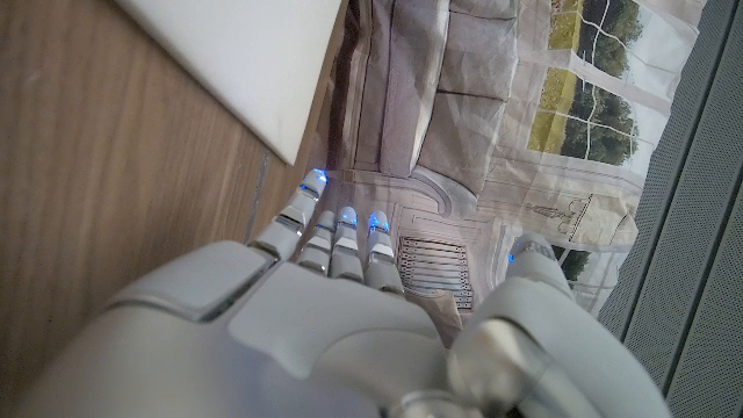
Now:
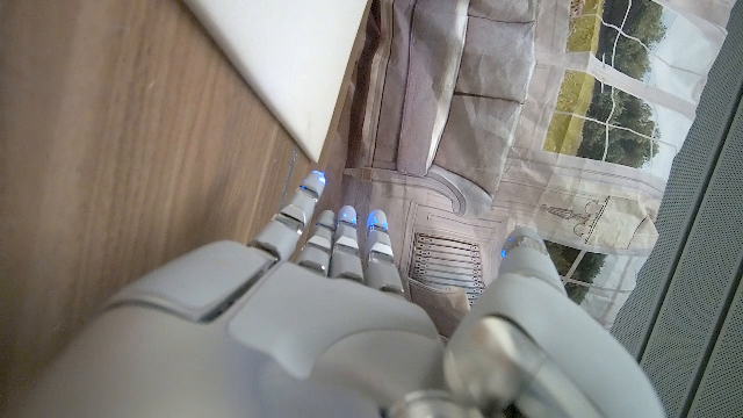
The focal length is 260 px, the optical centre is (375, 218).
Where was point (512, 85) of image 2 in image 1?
[495, 83]
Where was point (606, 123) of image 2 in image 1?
[588, 121]
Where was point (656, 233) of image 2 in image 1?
[636, 229]
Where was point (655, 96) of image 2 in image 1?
[633, 94]
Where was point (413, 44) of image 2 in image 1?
[394, 40]
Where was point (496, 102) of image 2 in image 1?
[479, 100]
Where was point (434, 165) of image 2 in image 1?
[418, 165]
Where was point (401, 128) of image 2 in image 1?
[383, 127]
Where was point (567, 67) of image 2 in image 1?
[549, 65]
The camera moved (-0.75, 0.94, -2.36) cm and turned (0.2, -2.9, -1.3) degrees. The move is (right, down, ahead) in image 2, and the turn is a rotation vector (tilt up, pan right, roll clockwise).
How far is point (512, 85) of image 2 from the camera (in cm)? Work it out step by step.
In image 1: (495, 83)
Lens distortion: small, but non-square pixels can throw off triangulation
Depth ~ 54.3 cm
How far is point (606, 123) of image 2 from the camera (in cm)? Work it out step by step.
In image 1: (588, 121)
Lens distortion: small, but non-square pixels can throw off triangulation
Depth ~ 54.7 cm
